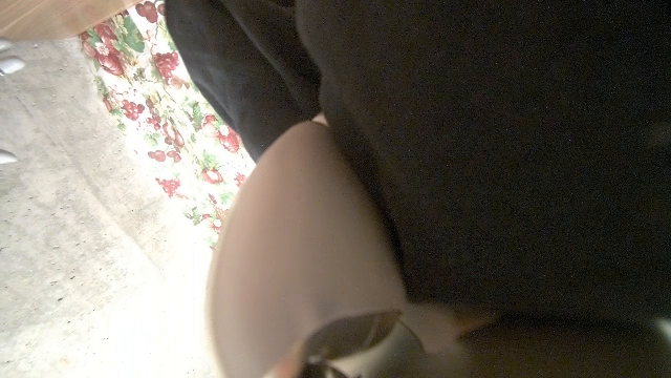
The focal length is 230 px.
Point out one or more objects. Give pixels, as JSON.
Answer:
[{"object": "shorts", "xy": [493, 147]}]

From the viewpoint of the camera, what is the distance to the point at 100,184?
96.8 cm

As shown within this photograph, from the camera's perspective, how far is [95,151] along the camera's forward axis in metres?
0.96

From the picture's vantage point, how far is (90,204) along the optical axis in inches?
36.90

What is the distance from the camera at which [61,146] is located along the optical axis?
0.89m

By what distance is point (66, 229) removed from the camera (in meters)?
0.88

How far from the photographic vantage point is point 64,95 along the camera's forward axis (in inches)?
35.57

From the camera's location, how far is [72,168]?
0.91 m

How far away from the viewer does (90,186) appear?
3.095 feet
